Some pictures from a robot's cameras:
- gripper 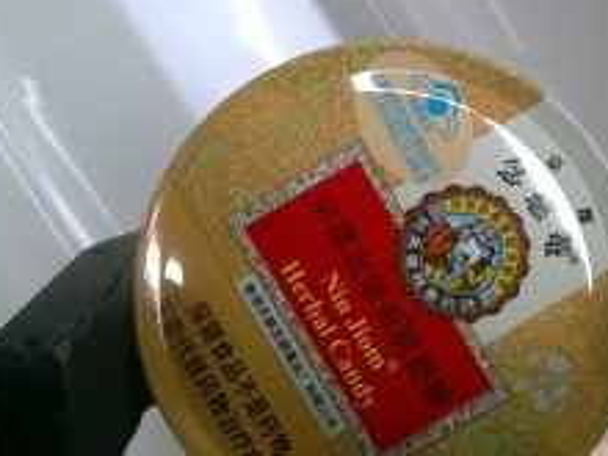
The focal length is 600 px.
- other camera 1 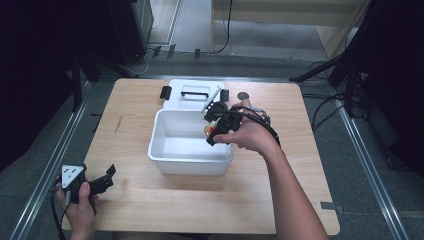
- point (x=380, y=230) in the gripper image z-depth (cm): 7.8
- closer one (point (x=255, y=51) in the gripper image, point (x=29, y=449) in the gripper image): point (x=29, y=449) in the gripper image
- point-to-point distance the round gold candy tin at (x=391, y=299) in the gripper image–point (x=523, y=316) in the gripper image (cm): 1.8
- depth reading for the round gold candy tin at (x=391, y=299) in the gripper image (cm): 7.8
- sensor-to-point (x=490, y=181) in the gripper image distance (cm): 7.7
